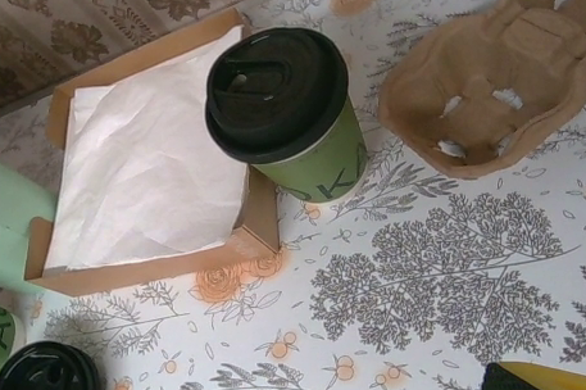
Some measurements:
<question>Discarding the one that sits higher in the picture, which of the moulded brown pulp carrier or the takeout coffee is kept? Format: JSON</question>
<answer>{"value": "the takeout coffee"}</answer>
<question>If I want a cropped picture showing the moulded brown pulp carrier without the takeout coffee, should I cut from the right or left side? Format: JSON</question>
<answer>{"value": "left"}</answer>
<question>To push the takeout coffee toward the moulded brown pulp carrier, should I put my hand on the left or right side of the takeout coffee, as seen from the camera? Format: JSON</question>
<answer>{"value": "left"}</answer>
